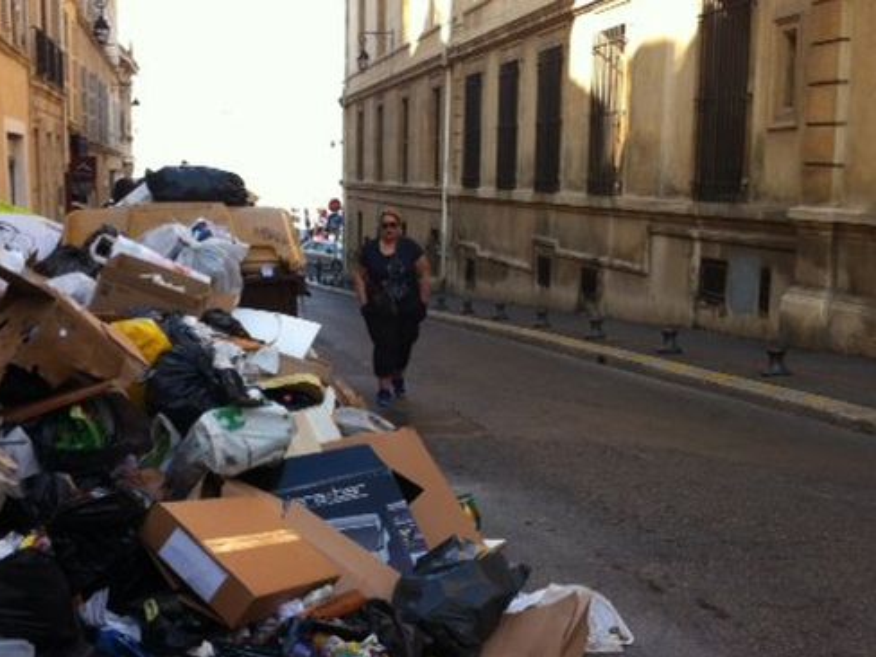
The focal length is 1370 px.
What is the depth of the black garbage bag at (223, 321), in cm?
760.5
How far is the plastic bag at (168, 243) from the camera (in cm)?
858.6
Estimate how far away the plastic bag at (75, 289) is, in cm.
762.9
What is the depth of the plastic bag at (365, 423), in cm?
622.3
